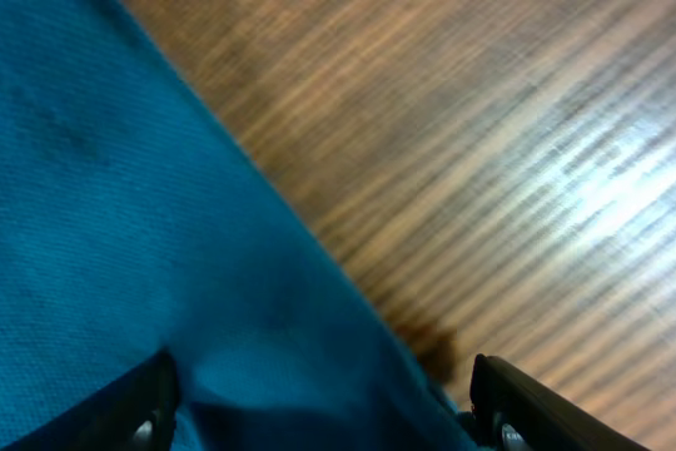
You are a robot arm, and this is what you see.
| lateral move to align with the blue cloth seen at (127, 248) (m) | 0.05 left |
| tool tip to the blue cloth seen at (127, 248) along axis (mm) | 6 |
